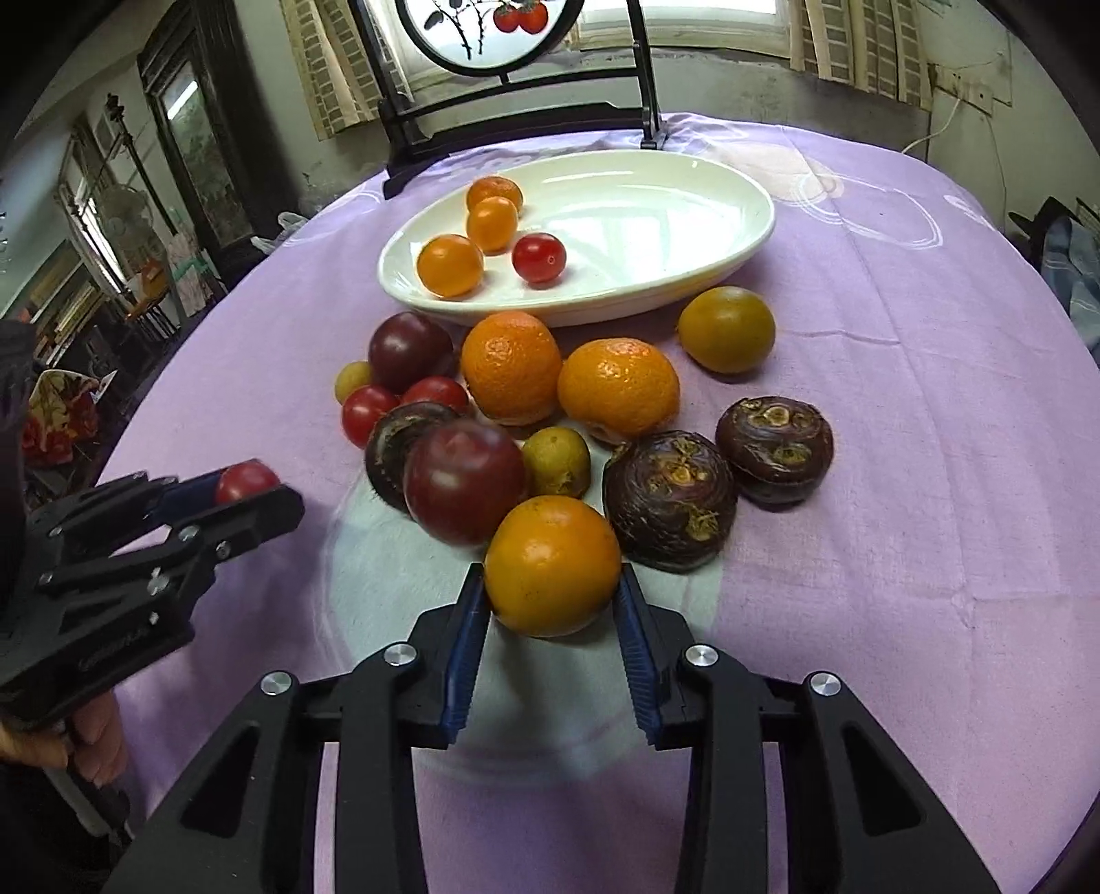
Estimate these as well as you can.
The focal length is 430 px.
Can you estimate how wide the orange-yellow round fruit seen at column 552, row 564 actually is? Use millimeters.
33 millimeters, roughly.
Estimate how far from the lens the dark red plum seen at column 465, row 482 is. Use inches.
About 4.5 inches.
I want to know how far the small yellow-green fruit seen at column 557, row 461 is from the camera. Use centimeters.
Looks like 13.6 centimeters.
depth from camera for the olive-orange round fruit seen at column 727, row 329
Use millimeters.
Roughly 150 millimeters.
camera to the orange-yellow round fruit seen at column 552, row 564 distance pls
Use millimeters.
97 millimeters.
